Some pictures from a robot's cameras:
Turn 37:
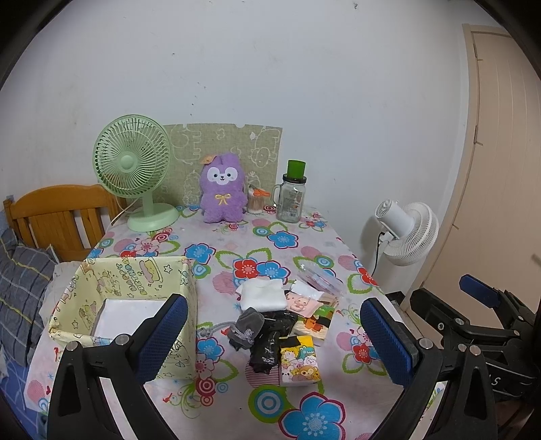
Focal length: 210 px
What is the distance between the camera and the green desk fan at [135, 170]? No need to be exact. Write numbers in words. Fifteen inches.
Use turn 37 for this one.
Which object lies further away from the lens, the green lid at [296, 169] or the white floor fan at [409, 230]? The white floor fan.
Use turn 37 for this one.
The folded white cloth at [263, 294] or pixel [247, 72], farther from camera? Pixel [247, 72].
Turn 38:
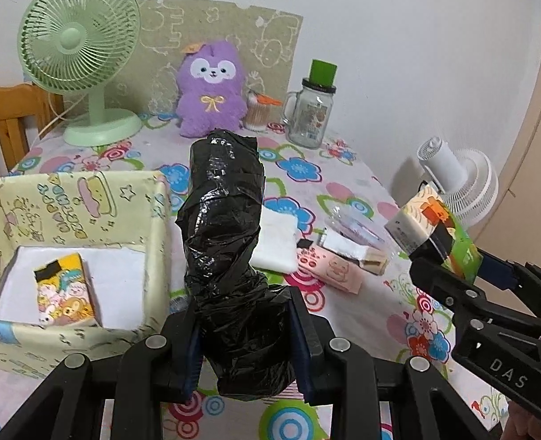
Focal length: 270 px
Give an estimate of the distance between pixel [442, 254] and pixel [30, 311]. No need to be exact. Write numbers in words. Thirteen inches.
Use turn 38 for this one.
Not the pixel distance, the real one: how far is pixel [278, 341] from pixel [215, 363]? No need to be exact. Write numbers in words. One inch.
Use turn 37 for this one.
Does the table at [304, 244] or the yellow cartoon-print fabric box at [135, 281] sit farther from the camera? The table.
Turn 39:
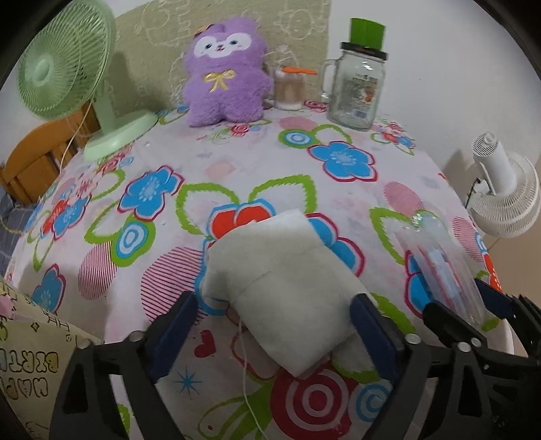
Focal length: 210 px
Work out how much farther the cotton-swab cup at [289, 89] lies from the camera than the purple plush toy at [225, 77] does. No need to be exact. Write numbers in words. Two inches.
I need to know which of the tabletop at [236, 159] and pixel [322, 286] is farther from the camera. The tabletop at [236, 159].
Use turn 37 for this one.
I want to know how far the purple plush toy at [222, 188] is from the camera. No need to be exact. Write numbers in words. Twenty-three inches.
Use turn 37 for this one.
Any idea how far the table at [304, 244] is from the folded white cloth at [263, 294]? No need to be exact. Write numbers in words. Ten inches.
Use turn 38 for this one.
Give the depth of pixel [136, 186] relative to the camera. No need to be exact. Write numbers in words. Eight inches.
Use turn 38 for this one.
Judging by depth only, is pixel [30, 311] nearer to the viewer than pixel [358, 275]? Yes.
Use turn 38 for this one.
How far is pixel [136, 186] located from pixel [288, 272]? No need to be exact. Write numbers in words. Seven inches.
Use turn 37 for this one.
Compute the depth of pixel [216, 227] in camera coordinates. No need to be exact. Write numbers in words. Twenty-three inches.
